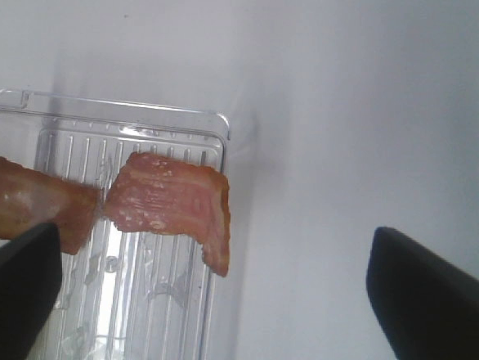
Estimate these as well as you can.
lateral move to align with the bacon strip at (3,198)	0.117 metres left
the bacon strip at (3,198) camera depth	0.229 metres
